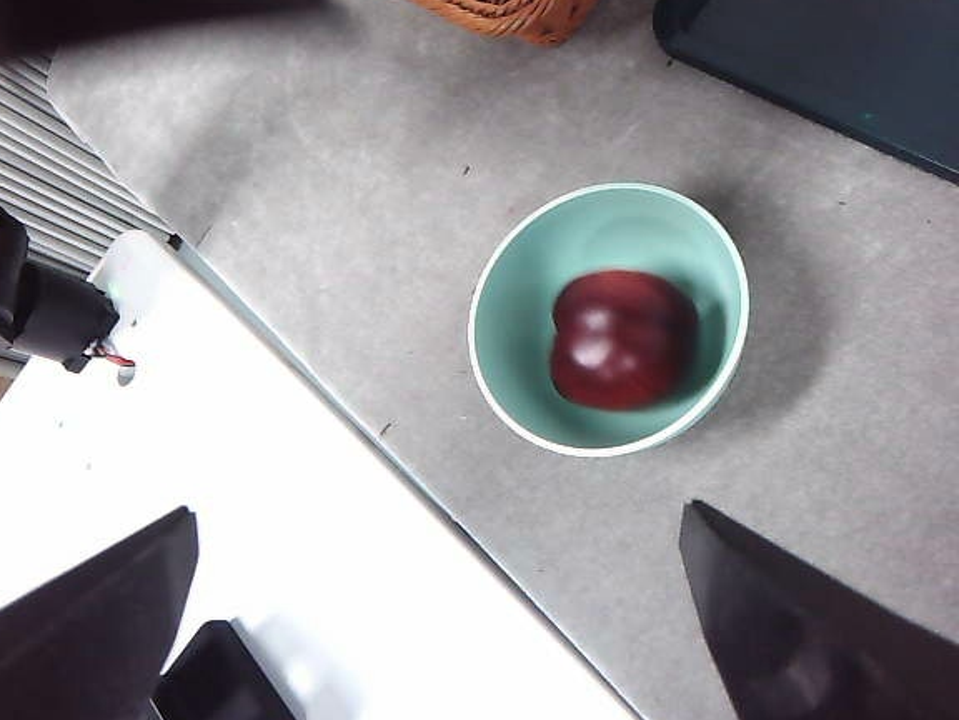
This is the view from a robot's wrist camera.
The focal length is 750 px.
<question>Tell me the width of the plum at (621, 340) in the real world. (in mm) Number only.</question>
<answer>58</answer>
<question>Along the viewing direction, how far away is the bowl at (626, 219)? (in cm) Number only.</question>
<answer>34.4</answer>
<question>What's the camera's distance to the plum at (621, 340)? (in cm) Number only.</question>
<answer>30.8</answer>
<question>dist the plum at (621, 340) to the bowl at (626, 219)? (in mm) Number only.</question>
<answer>67</answer>
